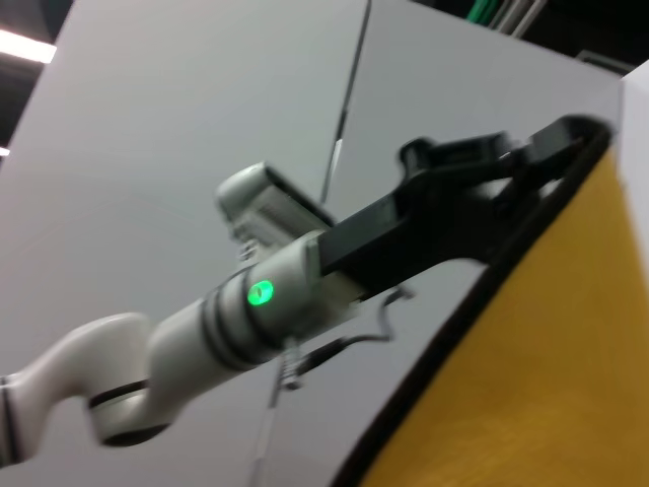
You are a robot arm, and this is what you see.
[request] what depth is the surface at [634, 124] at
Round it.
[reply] Approximately 88 centimetres.
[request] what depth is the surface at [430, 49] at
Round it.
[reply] Approximately 86 centimetres.
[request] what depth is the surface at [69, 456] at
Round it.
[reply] Approximately 61 centimetres.
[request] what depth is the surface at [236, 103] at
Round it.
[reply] Approximately 80 centimetres.
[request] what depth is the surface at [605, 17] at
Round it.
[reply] Approximately 269 centimetres.
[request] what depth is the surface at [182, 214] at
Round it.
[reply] Approximately 73 centimetres.
